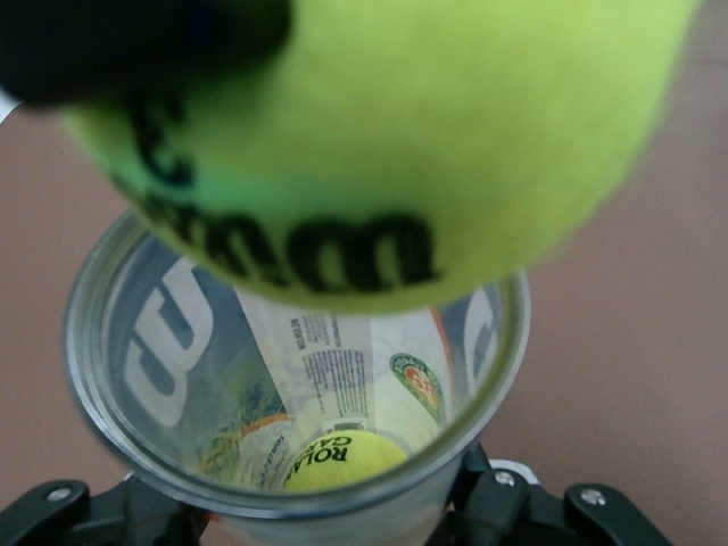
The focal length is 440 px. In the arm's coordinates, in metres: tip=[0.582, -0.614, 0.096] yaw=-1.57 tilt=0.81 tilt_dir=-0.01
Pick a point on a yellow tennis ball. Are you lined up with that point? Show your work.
Yellow tennis ball: pixel (345, 457)
Going straight down, the gripper lands at: (341, 455)
Offset right in the image ~ 0.001 m
Offset up in the image ~ -0.001 m
Image right, in the arm's axes = (cos(yaw), sin(yaw)) = (cos(-1.57), sin(-1.57)) = (0.001, -1.000)
Image up, in the arm's axes = (-sin(yaw), cos(yaw)) = (1.000, 0.001)
Move = offset right * image right + offset up * image up = 0.001 * (0.001, -1.000) + (-0.001) * (1.000, 0.001) = (-0.001, -0.001) m
Target = tip + move = (0.582, -0.614) + (-0.001, -0.001) = (0.581, -0.615) m
Length of the move = sqrt((-0.001)**2 + (-0.001)**2) = 0.001 m
Lined up (within 0.02 m)? 0.001 < 0.02, so yes
